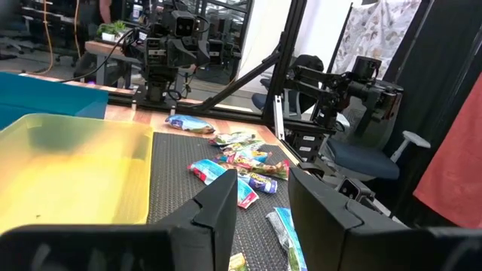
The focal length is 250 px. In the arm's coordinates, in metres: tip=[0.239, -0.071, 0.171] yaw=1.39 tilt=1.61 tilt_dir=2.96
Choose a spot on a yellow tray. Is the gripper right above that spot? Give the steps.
Yellow tray: pixel (76, 159)
Spot straight below the gripper: below the image
Gap right in the image ~ -0.257 m
Gap up in the image ~ 0.276 m
Image right, in the arm's axes = (cos(yaw), sin(yaw)) = (cos(1.39), sin(1.39)) = (0.180, 0.984)
Image up, in the arm's axes = (-sin(yaw), cos(yaw)) = (-0.984, 0.180)
Move = gap right * image right + gap up * image up = -0.257 * (0.180, 0.984) + 0.276 * (-0.984, 0.180) = (-0.318, -0.203) m
Goal = tip + move = (0.239, -0.071) + (-0.318, -0.203) = (-0.079, -0.274) m
Distance to move = sqrt((-0.318)**2 + (-0.203)**2) = 0.377 m
Lined up (within 0.02 m)? 0.377 >= 0.02, so no
